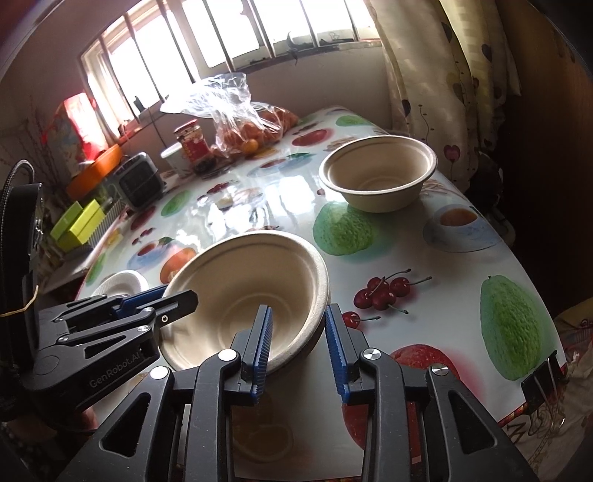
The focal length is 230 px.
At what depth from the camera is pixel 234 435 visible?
0.414ft

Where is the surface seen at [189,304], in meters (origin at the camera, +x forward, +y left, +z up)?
(0.154, 0.079, -0.039)

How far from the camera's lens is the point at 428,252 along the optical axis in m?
0.182

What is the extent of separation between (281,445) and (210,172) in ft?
1.754

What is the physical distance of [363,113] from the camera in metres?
0.636

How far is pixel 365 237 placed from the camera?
0.729 ft

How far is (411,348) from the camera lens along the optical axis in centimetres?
13.8

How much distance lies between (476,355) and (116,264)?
0.553m

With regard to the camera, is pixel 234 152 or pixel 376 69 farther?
pixel 376 69

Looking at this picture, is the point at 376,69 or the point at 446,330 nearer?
the point at 446,330

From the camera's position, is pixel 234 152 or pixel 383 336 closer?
pixel 383 336

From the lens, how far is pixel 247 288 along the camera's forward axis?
0.192 m

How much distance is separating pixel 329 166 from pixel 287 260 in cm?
14.0

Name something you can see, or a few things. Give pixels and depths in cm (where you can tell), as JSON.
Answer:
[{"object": "beige pulp bowl", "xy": [241, 289], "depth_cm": 19.2}, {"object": "binder clip", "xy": [541, 381]}, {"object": "white paper plate", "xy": [118, 281], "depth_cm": 27.2}]

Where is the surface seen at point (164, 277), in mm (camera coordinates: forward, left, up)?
(277, 182, -35)

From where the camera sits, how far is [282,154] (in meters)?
0.435

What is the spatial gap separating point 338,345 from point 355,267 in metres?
0.124

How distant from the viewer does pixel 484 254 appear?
6.19 inches
